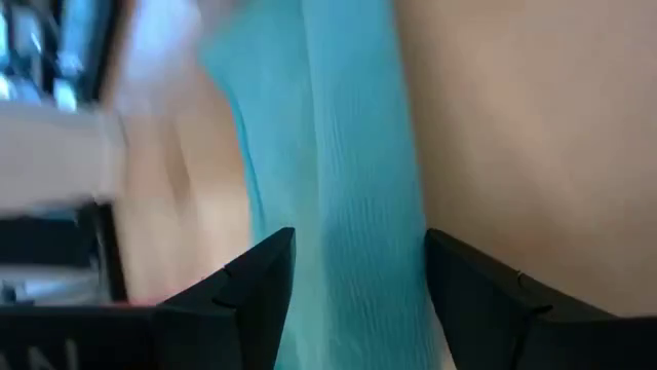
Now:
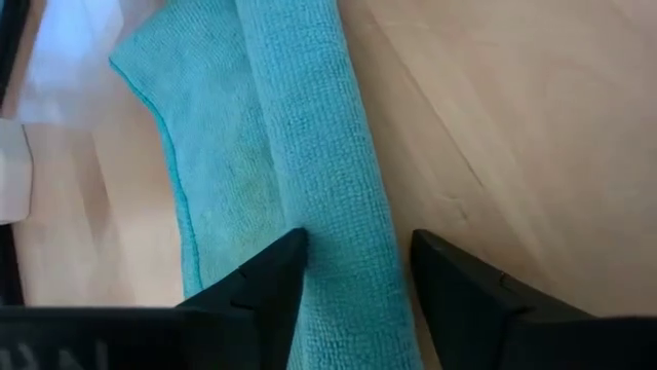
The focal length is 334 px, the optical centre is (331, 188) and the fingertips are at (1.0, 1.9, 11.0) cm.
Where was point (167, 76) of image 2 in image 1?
[244, 75]
